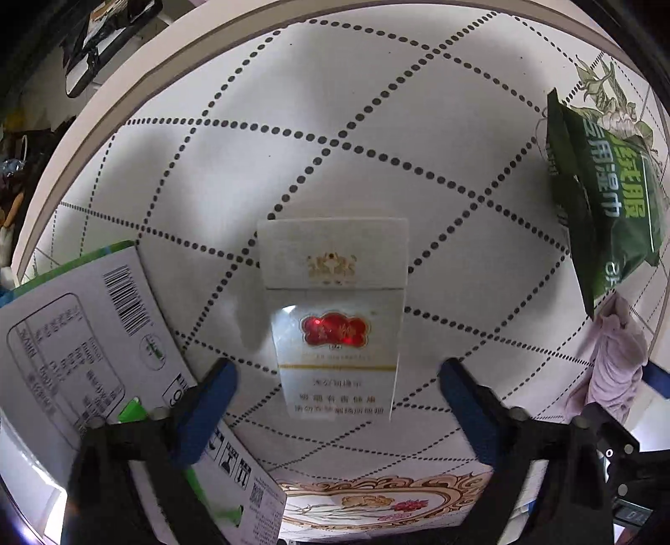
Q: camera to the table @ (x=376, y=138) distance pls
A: 0.069 meters
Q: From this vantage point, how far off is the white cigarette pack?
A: 0.093 meters
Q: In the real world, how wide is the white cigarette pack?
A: 0.048 meters
